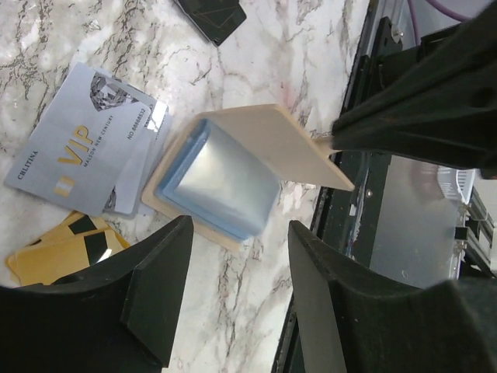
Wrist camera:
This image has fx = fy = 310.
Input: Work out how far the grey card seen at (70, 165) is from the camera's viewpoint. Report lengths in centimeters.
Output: approx. 18.6 centimeters
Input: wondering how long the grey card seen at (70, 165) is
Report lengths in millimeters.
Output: approx. 86 millimeters
